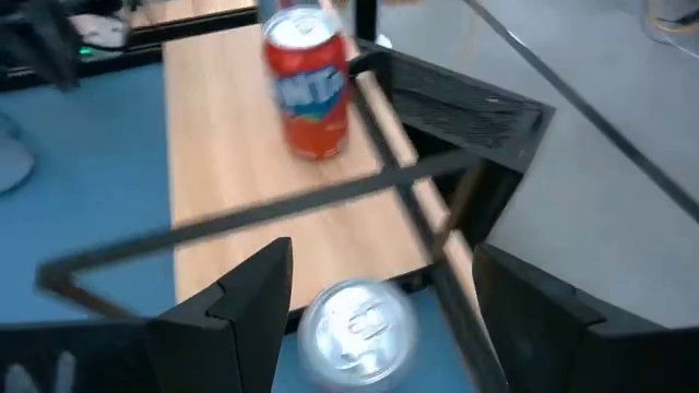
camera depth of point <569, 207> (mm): 1349
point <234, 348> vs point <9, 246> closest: point <234, 348>
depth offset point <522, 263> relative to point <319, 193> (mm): -71
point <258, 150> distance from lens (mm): 360
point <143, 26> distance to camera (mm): 537
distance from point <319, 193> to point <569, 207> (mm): 1459
